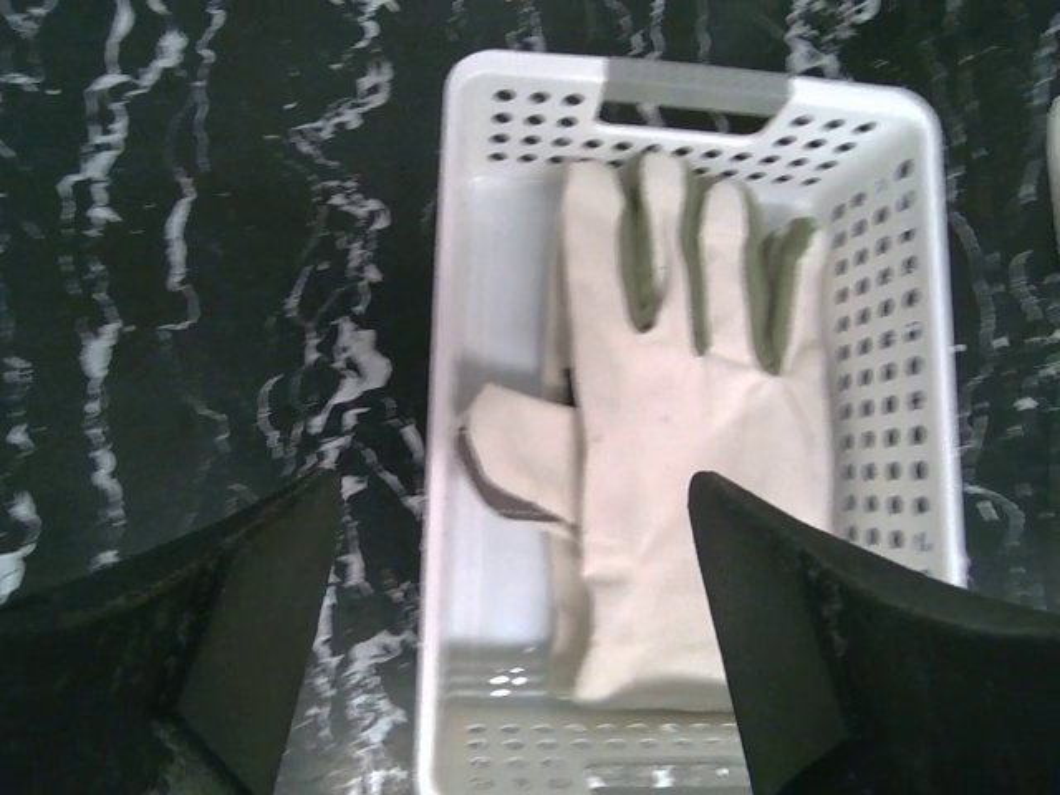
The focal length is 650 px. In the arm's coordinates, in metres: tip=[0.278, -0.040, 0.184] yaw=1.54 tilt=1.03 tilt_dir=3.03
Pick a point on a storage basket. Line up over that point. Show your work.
Storage basket: pixel (878, 332)
Spot straight below the gripper: (477, 495)
Offset right in the image ≈ 0.185 m
Offset up in the image ≈ 0.075 m
Image right, in the arm's axes = (cos(yaw), sin(yaw)) = (cos(1.54), sin(1.54)) = (0.031, 1.000)
Image up, in the arm's axes = (-sin(yaw), cos(yaw)) = (-1.000, 0.031)
Move = offset right × image right + offset up × image up = 0.185 × (0.031, 1.000) + 0.075 × (-1.000, 0.031) = (-0.069, 0.187) m
Goal = tip + move = (0.278, -0.040) + (-0.069, 0.187) = (0.209, 0.147) m
Length of the move = √((-0.069)² + 0.187²) = 0.199 m
Already lined up (within 0.02 m)? 0.199 ≥ 0.02, so no
